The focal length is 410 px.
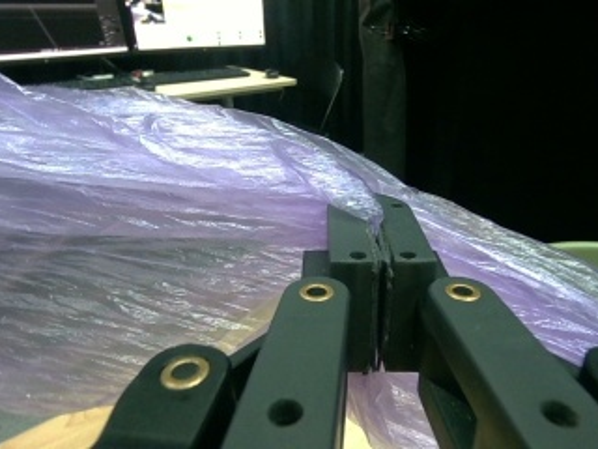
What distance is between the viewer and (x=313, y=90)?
2129 mm

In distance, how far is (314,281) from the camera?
78 mm

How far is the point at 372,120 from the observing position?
4.963 ft

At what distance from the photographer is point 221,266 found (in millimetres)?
121

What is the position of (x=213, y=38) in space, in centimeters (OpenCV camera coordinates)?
(-38.3, -85.0, 188.5)

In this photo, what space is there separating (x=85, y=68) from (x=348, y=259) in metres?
1.88

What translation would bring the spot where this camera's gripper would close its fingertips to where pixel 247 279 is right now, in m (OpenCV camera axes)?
(-0.034, 0.008, 0.007)

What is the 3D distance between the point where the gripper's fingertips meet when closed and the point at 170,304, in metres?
0.06

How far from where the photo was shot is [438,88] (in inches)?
54.68

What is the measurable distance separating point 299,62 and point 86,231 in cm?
236.4

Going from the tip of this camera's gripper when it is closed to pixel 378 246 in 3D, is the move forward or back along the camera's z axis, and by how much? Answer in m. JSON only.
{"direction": "back", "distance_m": 0.021}

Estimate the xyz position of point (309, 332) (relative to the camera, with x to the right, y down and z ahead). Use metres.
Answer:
(0.002, 0.017, 0.064)

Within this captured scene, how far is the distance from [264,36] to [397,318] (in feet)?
7.12

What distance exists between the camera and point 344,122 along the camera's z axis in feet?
8.00

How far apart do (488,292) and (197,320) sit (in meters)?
0.08

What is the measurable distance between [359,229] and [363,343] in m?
0.03

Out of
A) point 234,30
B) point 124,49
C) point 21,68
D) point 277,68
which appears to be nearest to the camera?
point 21,68

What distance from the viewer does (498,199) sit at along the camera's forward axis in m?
1.26

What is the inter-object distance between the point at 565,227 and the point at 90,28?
5.872 ft

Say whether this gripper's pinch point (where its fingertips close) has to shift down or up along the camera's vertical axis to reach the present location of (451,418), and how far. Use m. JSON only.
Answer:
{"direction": "down", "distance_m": 0.026}

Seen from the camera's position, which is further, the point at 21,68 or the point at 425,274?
the point at 21,68

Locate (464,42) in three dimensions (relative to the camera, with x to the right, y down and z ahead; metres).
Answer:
(0.519, -0.571, 1.227)

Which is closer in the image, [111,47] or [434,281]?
[434,281]

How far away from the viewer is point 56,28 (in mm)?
1536

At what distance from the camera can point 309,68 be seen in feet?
7.26

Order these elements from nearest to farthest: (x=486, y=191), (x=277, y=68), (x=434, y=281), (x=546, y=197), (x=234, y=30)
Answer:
(x=434, y=281) → (x=546, y=197) → (x=486, y=191) → (x=234, y=30) → (x=277, y=68)
